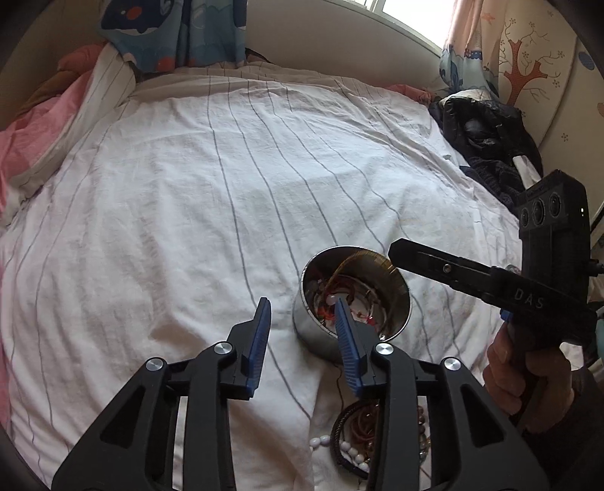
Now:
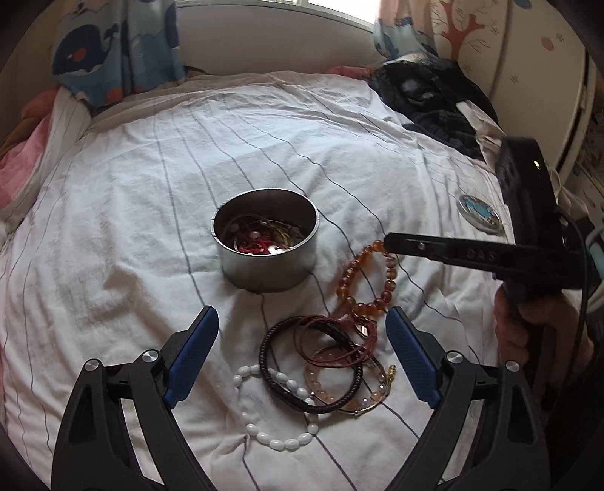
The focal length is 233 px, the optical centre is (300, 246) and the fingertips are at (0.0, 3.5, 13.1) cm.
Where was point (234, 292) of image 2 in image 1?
[315, 366]
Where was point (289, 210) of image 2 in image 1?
[374, 273]
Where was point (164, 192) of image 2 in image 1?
[225, 209]
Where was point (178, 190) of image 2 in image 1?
[243, 211]
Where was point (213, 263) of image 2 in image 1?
[286, 319]
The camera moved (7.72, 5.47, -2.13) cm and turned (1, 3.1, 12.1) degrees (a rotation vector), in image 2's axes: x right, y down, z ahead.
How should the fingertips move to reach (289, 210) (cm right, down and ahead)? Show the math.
Match in image 1: (374, 273)
Lens distortion: small
With the camera's turn undone = (374, 273) rotated by (-1, -3.1, -12.1) degrees = (365, 262)
Parallax in x = 365 - 289 = 76 px
Pixels from centre = 365 - 300 = 65 px
Depth = (focal length * move right - pixels from centre * move ahead) / parallax = (233 * 7.72 - 65 * (-2.13)) / 76 = (1798.76 - (-138.45)) / 76 = 1937.21 / 76 = 25.5 cm
Right of the camera = (x - centre x) * depth / focal length = (289 - 300) * 25.5 / 233 = -1.2 cm
Down from the camera = (y - centre y) * depth / focal length = (210 - 246) * 25.5 / 233 = -3.9 cm
From the fingertips = (right, down, depth) - fingertips = (-1.2, -3.9, 25.5) - (0.0, 3.5, 13.1) = (-1.2, -7.4, 12.4) cm
Between the fingers? no
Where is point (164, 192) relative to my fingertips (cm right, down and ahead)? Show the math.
Match in image 1: (225, 209)
Lens distortion: too large to triangulate
Estimated depth: about 26.5 cm
Right of the camera: about -18.0 cm
Down from the camera: about -7.1 cm
From the fingertips = (right, down, depth) - fingertips = (-18.0, -7.1, 26.5) - (0.0, 3.5, 13.1) = (-18.0, -10.6, 13.4) cm
Between the fingers? no
